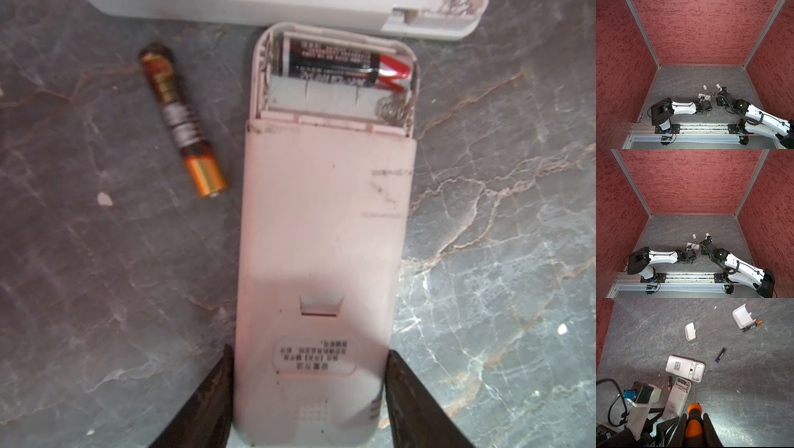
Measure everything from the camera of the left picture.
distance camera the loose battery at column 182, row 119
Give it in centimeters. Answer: 8.3 cm
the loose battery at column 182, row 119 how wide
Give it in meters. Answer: 0.010 m
